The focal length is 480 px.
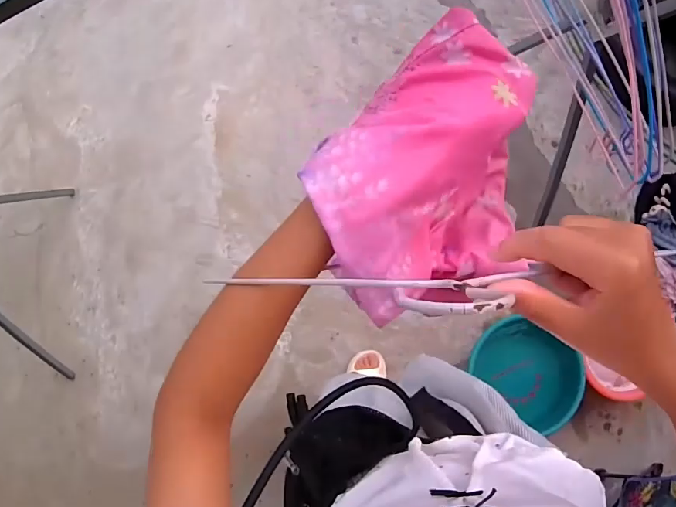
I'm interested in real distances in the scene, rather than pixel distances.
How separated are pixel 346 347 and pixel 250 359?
109.7cm

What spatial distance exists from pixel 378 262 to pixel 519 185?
1349 mm

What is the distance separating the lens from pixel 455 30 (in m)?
0.314

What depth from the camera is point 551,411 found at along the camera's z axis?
1.204 m

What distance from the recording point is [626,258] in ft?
0.634

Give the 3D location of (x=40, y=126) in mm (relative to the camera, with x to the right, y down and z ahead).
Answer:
(-1317, -565, 1749)

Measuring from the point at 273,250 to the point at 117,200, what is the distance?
144.9 centimetres

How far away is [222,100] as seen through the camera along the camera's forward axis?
1600mm

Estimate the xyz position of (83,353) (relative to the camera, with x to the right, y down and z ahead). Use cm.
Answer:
(-90.3, 34.4, 148.1)

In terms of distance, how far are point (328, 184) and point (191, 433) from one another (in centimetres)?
18.5

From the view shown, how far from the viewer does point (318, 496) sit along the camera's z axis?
1.449 feet

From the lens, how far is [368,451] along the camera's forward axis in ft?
1.531

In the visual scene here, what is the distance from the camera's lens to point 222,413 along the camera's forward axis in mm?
306

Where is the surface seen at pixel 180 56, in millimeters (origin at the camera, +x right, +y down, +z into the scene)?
(-631, -782, 1705)

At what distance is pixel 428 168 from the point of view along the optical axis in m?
0.297

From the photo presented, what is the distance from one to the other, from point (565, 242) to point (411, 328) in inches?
48.32

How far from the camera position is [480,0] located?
168.4 cm
